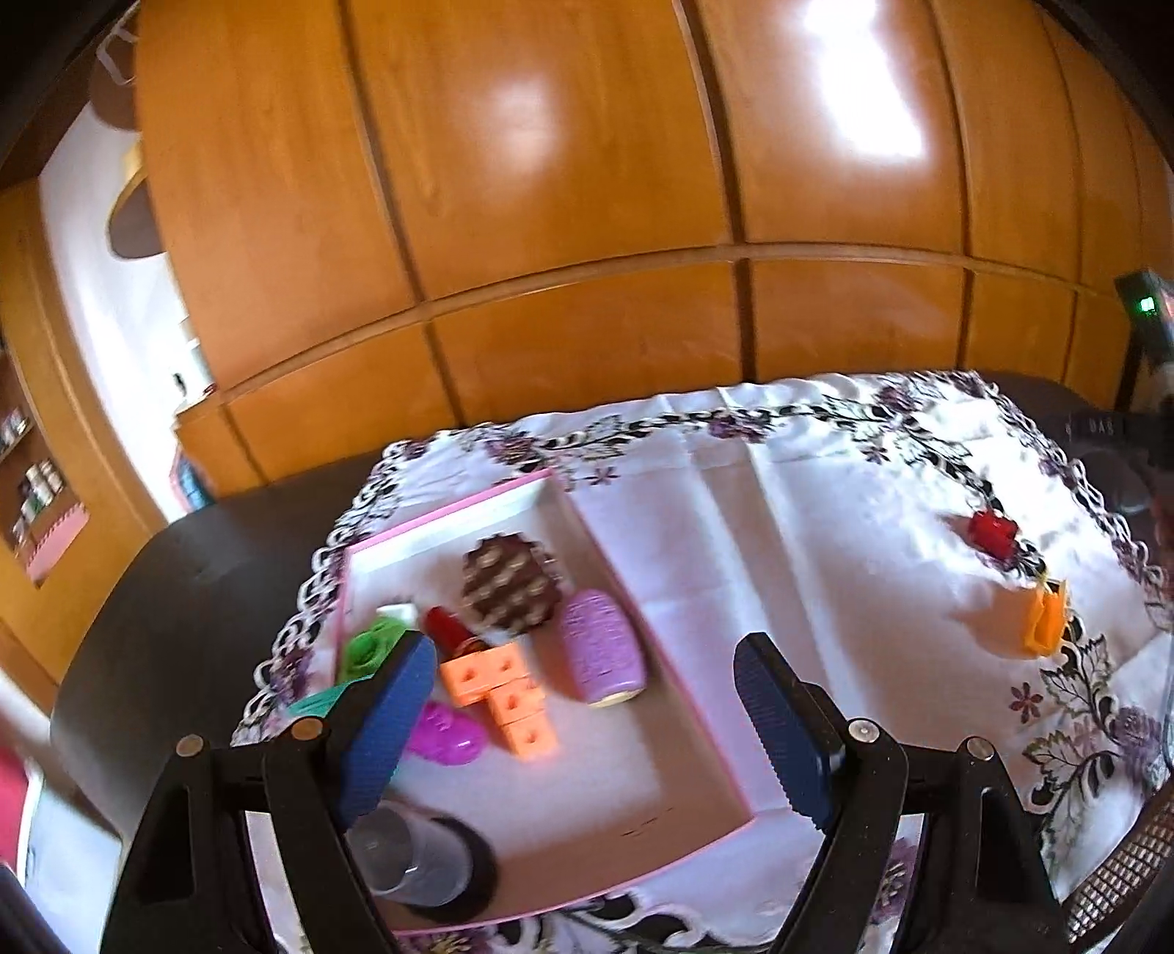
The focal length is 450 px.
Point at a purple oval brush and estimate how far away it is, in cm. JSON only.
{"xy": [602, 644], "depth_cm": 22.4}
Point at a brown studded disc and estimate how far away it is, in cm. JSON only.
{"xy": [505, 583], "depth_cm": 25.4}
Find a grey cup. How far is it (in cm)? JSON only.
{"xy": [412, 858], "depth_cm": 12.0}
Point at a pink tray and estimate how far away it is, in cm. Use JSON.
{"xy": [705, 741], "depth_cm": 18.0}
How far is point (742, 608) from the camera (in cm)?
26.0
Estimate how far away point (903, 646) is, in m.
0.212
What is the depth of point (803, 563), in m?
0.278
